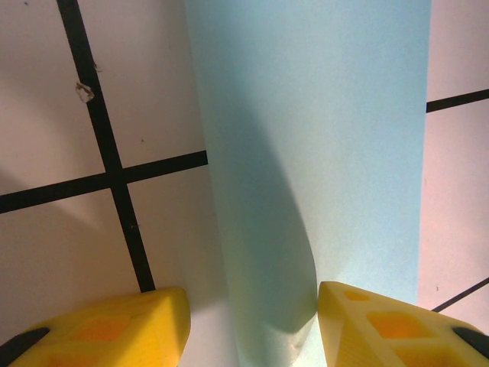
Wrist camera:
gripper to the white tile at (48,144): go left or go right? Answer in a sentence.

To center on the white tile at (48,144), the arm must translate left.

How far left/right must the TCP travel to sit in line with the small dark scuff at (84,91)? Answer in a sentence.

The lateral move that lines the hand up with the small dark scuff at (84,91) is 3.7 centimeters left.

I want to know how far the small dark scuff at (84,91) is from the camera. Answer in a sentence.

Along the camera's viewing axis, the small dark scuff at (84,91) is 6.8 centimeters out.

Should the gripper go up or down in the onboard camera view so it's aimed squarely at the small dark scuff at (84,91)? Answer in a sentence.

For pointing at the small dark scuff at (84,91), the required shift in the wrist image is up.

